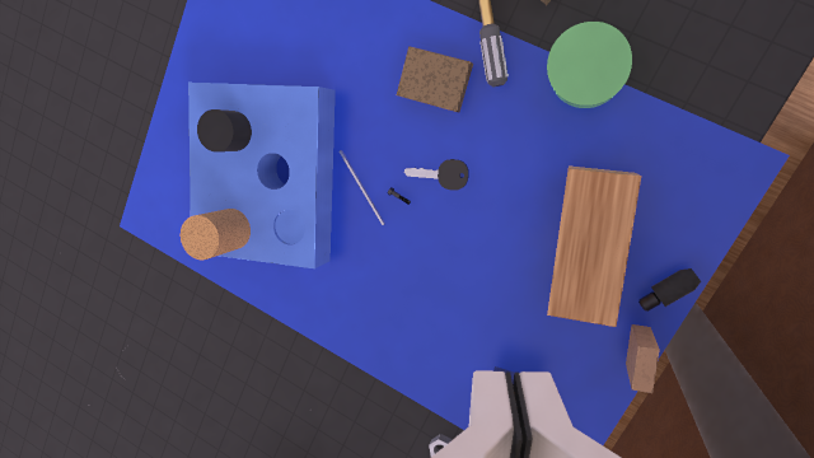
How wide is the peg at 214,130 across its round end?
about 3 cm
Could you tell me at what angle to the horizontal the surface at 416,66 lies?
about 0 degrees
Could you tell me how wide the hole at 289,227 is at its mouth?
about 3 cm
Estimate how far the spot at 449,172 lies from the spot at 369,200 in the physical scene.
about 8 cm
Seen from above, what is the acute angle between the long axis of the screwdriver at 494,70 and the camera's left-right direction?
about 79 degrees
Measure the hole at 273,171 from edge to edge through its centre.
about 3 cm
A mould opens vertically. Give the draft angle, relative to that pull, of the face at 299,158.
about 90 degrees
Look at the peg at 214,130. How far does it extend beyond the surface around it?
about 3 cm
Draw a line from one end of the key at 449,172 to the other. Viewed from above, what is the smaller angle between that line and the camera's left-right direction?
about 4 degrees
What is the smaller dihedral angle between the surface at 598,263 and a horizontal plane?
about 0 degrees
